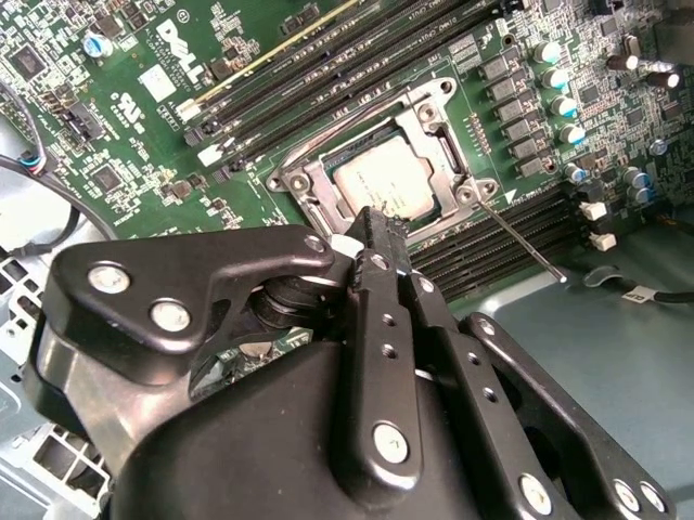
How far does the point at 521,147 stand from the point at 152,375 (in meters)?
0.19

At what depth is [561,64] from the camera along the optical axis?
19.3 cm

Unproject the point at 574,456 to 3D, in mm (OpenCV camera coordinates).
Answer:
(48, 42, 89)

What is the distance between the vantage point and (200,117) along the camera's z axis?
0.20m

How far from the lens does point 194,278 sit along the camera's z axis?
0.08 meters

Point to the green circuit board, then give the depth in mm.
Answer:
(142, 130), 206 mm

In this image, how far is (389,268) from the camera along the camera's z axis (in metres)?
0.13

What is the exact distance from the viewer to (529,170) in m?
0.21

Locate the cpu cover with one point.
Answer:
(306, 182)

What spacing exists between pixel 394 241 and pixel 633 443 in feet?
0.38

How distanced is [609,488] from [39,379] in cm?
10.5

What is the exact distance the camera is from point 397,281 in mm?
130

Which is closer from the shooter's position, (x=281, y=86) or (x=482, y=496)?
(x=482, y=496)

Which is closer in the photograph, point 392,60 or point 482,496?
point 482,496

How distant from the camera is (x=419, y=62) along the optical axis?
191 mm

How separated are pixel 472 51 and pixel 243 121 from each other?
10.9 cm

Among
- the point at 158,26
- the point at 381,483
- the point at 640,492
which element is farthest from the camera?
the point at 158,26

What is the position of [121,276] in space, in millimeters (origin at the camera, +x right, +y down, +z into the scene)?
(-39, 3, 75)

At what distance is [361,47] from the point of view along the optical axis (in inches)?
7.37
